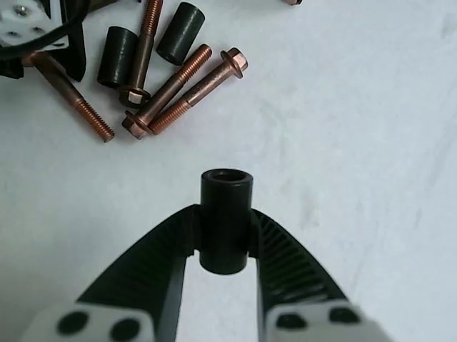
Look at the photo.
[request] Looking at the picture, what's the actual width of the black sleeve? I need it in centimeters. Round it.
[reply] 2
[request] Give me the range from the camera to the black sleeve. I need it in centimeters. Round it.
[reply] 12
[request] Estimate the physical length of the black sleeve from the picture. I need it in centimeters. Round it.
[reply] 4
